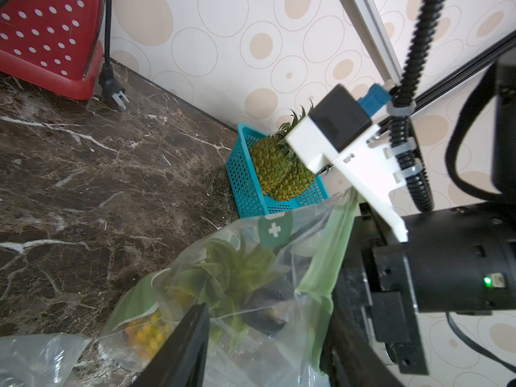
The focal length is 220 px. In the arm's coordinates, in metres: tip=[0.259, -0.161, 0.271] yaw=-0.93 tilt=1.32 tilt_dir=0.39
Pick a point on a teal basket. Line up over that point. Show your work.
Teal basket: pixel (254, 204)
Where the gripper would land: (93, 371)
Offset right in the image ~ 0.153 m
Offset up in the image ~ 0.259 m
Image right, in the arm's axes = (cos(yaw), sin(yaw)) = (cos(-0.93), sin(-0.93)) = (0.598, -0.802)
Image up, in the arm's axes = (-sin(yaw), cos(yaw)) = (0.802, 0.598)
Move = offset right * image right + offset up * image up = 0.153 * (0.598, -0.802) + 0.259 * (0.802, 0.598) = (0.299, 0.032) m
New position = tip + move = (0.259, -0.161) + (0.299, 0.032) = (0.558, -0.129) m
Distance to move = sqrt(0.299**2 + 0.032**2) = 0.301 m
Already lined up (within 0.02 m)? 0.301 >= 0.02, so no
